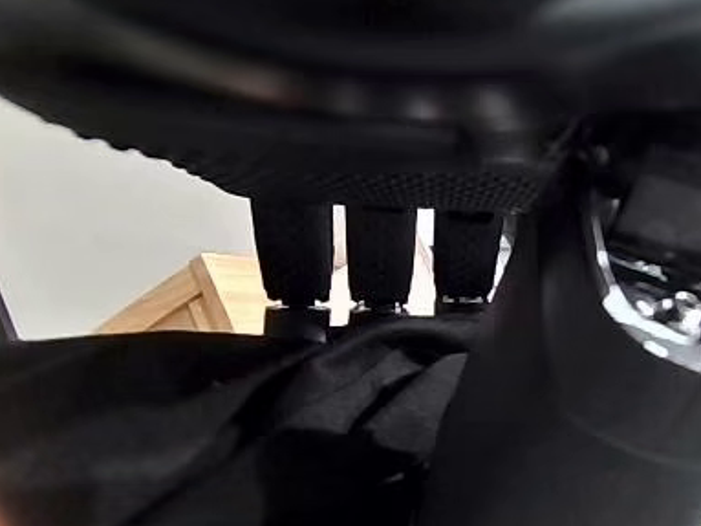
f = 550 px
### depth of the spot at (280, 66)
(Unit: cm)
6.2 cm

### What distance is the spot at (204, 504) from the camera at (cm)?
10.6 cm

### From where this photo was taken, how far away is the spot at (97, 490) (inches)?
4.1 in

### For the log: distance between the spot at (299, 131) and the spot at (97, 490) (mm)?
75 mm

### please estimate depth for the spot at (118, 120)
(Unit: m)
0.073 m

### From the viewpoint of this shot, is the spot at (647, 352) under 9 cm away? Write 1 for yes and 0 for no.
1

